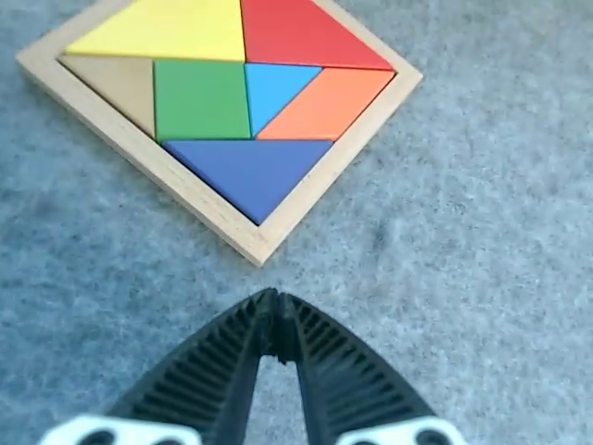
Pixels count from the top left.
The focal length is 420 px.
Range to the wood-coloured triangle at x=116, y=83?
About 160 millimeters.
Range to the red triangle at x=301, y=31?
About 187 millimeters.
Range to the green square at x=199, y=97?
About 165 millimeters.
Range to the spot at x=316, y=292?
About 161 millimeters.
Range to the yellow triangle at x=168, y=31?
About 172 millimeters.
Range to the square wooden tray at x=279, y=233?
About 156 millimeters.
